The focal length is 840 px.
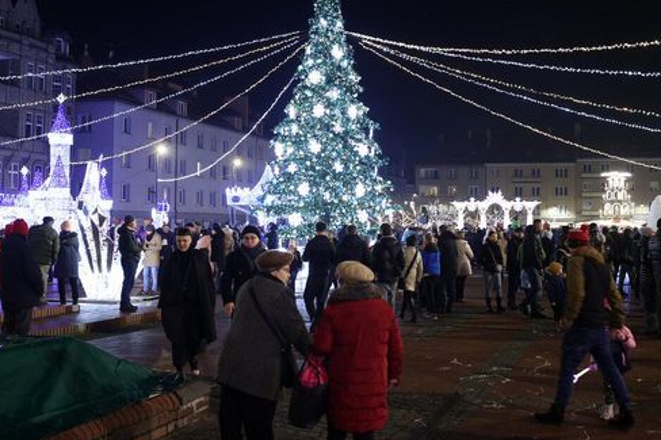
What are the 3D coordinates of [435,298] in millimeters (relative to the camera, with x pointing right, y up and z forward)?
(2289, -1710, 18238)

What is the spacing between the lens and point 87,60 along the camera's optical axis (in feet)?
204

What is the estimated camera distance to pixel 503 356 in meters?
12.1

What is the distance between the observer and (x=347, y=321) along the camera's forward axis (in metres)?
5.58

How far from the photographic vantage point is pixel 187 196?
2795 inches

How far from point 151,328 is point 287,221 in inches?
524

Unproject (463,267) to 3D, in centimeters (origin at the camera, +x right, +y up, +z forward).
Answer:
(315, -112, 1969)

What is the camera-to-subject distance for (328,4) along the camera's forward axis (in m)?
26.8

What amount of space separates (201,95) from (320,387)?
7153 cm

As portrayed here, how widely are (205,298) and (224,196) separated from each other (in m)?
69.3

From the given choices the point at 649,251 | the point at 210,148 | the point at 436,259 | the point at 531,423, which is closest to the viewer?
the point at 531,423

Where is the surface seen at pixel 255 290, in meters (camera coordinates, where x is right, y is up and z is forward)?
(-0.55, -0.52, 6.20)

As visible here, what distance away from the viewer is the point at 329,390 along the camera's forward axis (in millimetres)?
5648

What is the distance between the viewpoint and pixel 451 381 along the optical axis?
402 inches

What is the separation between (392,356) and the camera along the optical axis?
5.80 meters

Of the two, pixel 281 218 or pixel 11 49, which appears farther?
pixel 11 49

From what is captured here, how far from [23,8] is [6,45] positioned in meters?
3.78

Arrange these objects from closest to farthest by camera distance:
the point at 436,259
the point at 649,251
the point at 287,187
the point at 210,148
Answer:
1. the point at 649,251
2. the point at 436,259
3. the point at 287,187
4. the point at 210,148

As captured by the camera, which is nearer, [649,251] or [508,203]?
[649,251]

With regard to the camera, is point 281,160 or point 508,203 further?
point 508,203

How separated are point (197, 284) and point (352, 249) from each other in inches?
261

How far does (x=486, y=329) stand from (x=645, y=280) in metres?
2.93

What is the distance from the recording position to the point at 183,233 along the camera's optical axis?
28.6 feet
